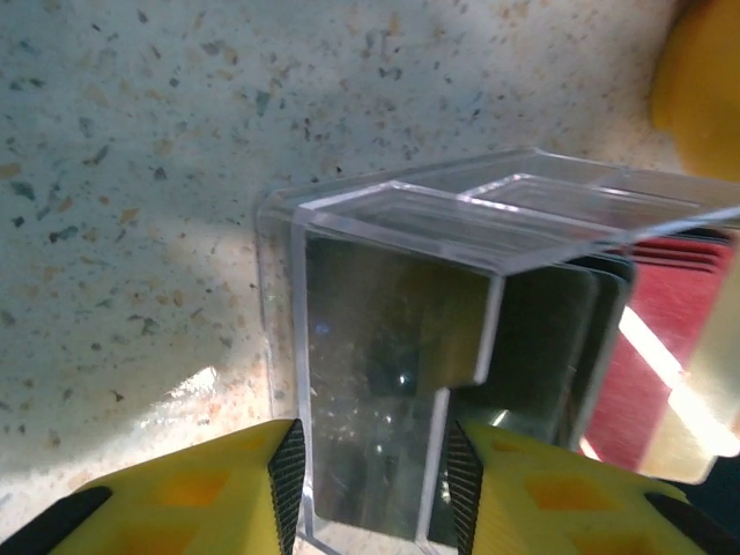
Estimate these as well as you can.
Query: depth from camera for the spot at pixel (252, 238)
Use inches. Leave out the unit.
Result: 4
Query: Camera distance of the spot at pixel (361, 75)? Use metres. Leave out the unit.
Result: 0.09
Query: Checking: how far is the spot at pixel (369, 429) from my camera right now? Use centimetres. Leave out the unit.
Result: 10
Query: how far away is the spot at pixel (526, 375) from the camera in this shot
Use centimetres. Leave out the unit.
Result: 9
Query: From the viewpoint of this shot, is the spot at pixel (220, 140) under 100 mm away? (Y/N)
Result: Y
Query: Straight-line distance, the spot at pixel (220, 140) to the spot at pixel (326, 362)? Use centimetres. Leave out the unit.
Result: 5
